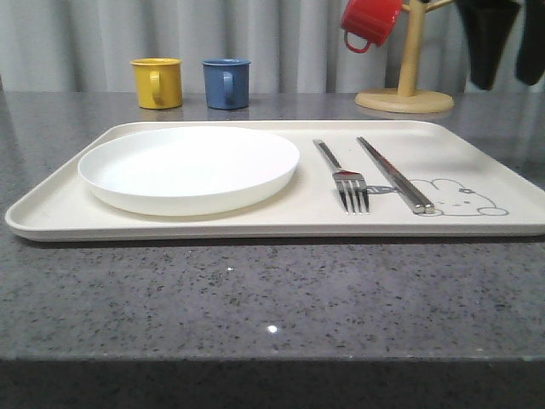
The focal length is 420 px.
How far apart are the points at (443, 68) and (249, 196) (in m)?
0.658
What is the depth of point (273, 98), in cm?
77.8
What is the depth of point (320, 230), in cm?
26.1
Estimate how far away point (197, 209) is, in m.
0.286
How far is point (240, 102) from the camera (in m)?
0.638
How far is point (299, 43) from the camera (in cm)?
78.3
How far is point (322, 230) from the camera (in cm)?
26.1
